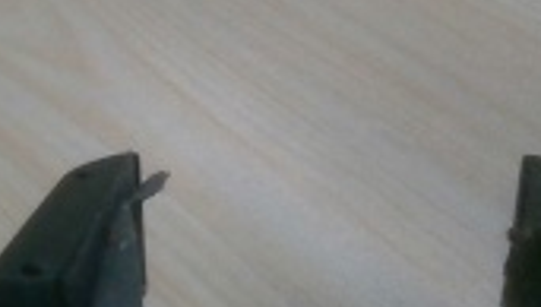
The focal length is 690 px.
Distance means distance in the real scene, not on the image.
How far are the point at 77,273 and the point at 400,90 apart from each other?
10.5 centimetres

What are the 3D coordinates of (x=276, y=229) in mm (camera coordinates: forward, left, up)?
(145, -1, -16)

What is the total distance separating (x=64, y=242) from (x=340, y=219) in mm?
80

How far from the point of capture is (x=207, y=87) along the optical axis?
0.165m

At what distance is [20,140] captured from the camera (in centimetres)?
16.3

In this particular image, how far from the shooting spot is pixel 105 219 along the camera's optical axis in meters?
0.081

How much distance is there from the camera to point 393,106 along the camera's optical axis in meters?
0.157

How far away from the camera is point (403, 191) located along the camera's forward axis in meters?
0.146

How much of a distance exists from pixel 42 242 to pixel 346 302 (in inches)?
3.00

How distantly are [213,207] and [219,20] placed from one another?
0.052 metres

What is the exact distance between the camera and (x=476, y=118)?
15.3 cm

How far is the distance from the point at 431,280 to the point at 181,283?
50 millimetres

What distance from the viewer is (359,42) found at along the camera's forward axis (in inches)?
6.58

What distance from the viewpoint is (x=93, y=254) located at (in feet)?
0.247

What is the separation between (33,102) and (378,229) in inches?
3.50

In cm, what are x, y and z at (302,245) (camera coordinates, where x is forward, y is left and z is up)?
(14.3, -0.7, -1.9)

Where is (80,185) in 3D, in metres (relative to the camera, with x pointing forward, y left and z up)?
(0.088, 0.024, -0.004)

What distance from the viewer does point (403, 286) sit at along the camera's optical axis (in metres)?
0.136
